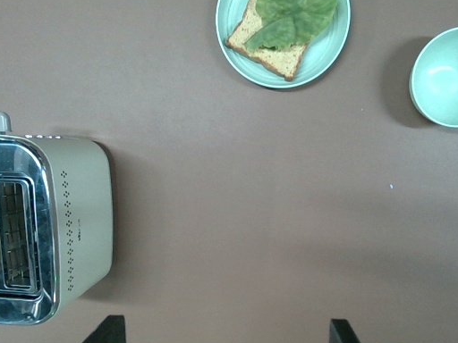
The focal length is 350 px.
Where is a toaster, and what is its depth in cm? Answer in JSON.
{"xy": [43, 185], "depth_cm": 42.5}
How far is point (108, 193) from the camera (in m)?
0.573
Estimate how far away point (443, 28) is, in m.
0.515
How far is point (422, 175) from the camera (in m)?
0.555
